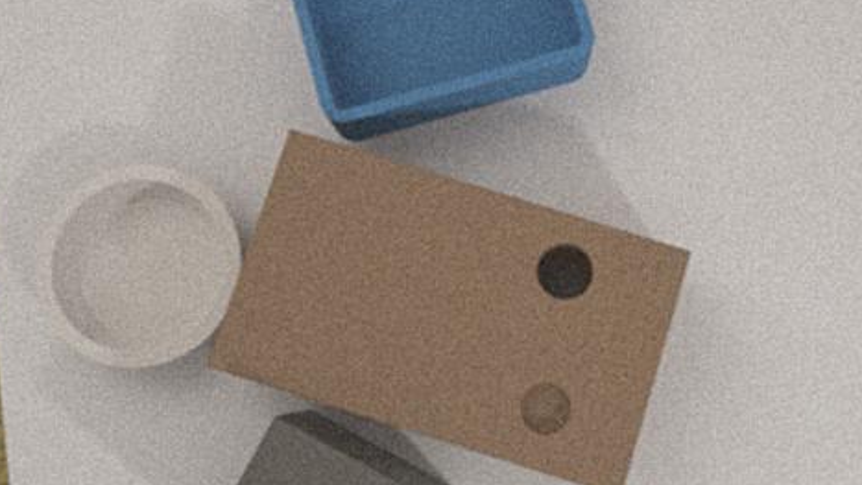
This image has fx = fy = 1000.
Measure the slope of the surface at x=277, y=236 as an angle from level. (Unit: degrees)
Approx. 0 deg
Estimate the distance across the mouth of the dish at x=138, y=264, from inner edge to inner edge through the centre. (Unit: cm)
Approx. 5.6 centimetres
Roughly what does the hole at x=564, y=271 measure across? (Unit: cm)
Approx. 1.7 centimetres
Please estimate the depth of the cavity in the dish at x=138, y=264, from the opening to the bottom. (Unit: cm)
Approx. 1.1 centimetres
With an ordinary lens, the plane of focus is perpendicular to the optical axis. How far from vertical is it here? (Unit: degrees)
Approx. 81 deg
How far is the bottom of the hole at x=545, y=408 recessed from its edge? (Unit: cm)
Approx. 0.4 centimetres
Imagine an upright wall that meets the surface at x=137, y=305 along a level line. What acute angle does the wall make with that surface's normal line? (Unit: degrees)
Approx. 0 deg
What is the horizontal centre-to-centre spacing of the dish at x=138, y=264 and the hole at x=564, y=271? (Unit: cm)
Approx. 13.6 centimetres
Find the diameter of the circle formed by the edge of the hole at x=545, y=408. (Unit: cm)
Approx. 1.5 centimetres
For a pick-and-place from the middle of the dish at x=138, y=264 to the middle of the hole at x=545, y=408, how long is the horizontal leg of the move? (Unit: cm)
Approx. 13.7 centimetres
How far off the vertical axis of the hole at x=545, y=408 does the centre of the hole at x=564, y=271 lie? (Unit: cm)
Approx. 4.0 centimetres
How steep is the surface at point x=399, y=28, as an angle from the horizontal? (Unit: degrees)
Approx. 0 deg
